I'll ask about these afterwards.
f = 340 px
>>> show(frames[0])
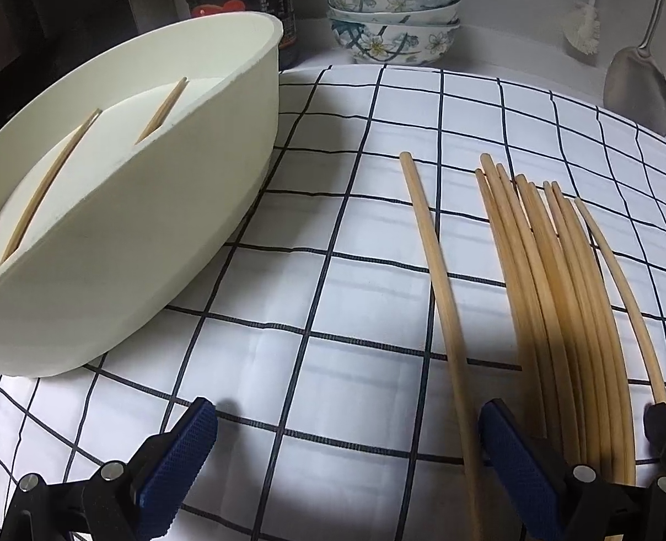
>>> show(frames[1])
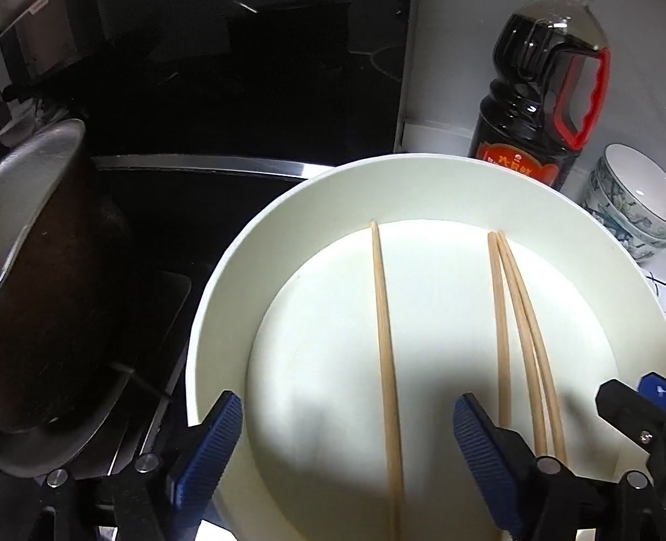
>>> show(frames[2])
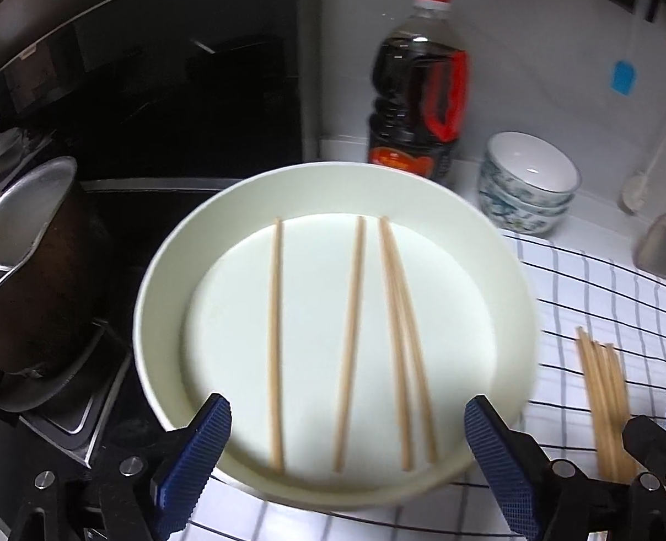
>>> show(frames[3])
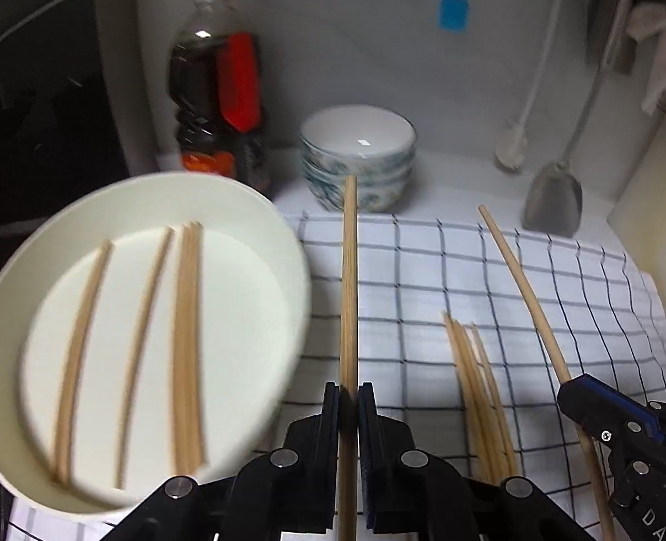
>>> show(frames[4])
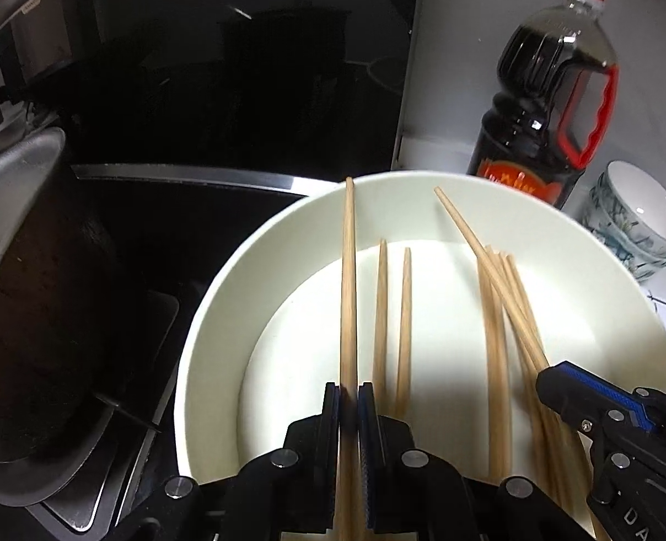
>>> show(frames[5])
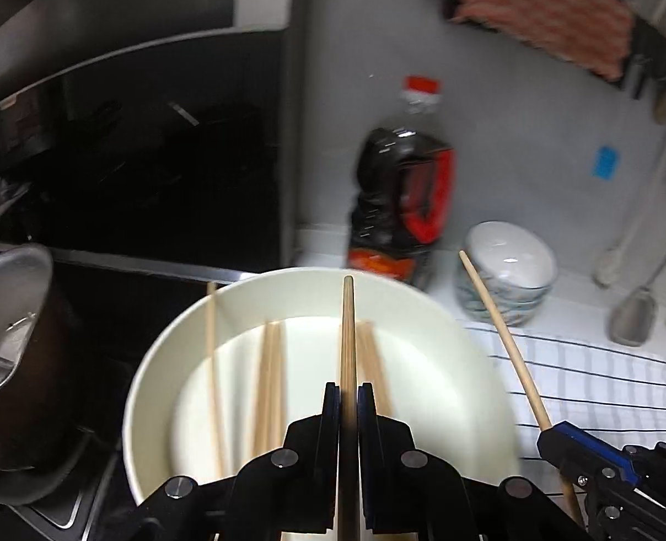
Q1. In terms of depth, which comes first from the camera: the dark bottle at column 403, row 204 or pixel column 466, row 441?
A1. Pixel column 466, row 441.

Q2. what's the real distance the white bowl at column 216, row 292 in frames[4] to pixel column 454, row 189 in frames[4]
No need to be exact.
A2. 168 mm.

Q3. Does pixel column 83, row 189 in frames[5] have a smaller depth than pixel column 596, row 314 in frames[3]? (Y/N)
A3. N.

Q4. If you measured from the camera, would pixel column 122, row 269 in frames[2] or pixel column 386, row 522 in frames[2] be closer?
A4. Pixel column 386, row 522 in frames[2].

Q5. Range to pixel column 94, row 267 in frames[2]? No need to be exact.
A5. 230 mm.

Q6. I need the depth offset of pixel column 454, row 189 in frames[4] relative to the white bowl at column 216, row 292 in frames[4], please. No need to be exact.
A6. 71 mm.

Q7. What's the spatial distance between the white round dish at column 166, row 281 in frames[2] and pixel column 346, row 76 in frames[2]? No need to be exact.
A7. 318 mm.

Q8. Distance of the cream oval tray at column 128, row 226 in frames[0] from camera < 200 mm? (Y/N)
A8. Y.

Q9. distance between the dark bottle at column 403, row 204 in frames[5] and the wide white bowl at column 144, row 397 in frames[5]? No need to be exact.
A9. 278 mm.

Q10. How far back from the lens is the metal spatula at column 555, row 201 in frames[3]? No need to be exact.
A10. 340 mm.

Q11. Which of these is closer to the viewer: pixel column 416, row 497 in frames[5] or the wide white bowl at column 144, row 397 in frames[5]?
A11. Pixel column 416, row 497 in frames[5].

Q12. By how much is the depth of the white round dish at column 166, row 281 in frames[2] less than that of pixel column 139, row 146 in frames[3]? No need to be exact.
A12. 105 mm.

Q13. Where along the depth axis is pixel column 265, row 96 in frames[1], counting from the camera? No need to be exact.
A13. 288 mm.

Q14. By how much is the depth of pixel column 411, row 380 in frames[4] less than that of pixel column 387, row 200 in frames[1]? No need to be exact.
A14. 59 mm.

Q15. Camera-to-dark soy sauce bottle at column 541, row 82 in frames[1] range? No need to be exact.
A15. 189 mm.

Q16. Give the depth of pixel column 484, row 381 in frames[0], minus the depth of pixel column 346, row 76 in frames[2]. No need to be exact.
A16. -263 mm.

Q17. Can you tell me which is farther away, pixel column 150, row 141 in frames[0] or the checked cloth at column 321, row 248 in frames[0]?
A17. The checked cloth at column 321, row 248 in frames[0].

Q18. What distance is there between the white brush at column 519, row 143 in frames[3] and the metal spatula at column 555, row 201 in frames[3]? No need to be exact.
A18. 91 mm.

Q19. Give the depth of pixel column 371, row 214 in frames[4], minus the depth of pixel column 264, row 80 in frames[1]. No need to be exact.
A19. -50 mm.

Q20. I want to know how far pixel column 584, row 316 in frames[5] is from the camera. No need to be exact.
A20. 421 mm.

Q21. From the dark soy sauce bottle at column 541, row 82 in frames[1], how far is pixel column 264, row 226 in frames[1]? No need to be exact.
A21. 224 mm.

